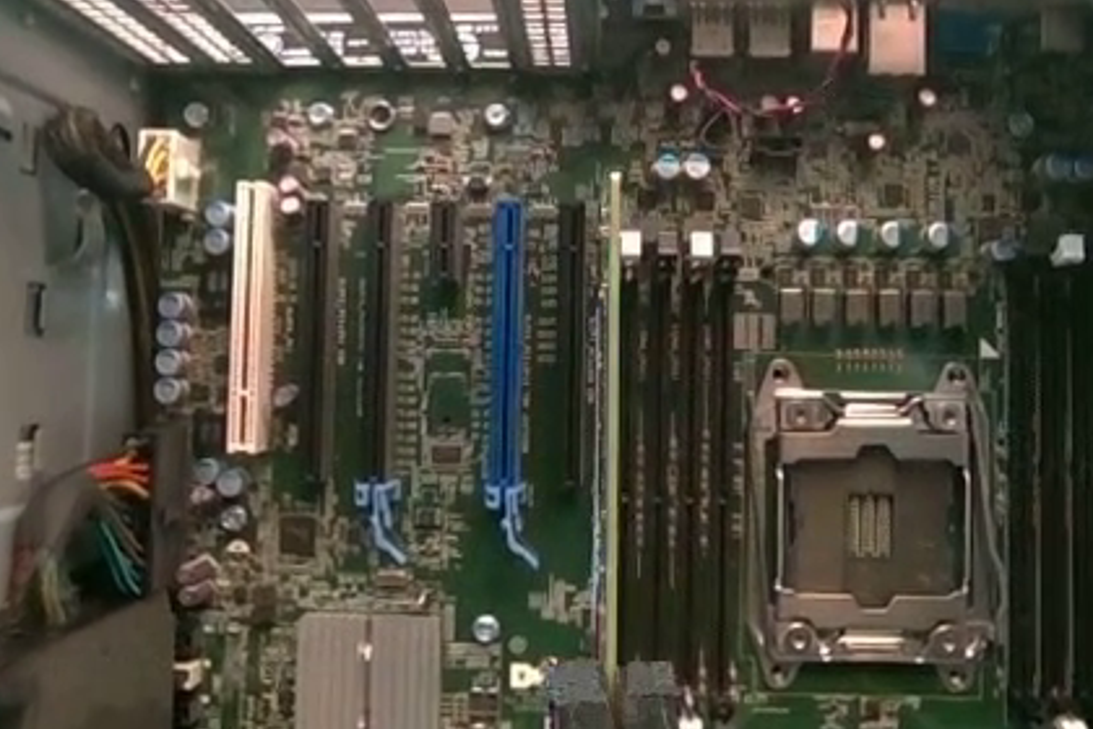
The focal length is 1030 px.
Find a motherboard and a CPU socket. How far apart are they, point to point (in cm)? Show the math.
Motherboard: pixel (758, 389), depth: about 32.9 cm
CPU socket: pixel (867, 571), depth: about 32.3 cm
Gap across the image: about 6.6 cm
Depth gap = 32.9 - 32.3 = 0.6 cm
Straight-line distance = sqrt(gap across the image^2 + depth gap^2) = sqrt(6.6^2 + 0.6^2) = 6.6 cm
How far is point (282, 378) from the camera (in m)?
0.34
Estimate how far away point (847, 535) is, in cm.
32.4
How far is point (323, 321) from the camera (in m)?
0.33
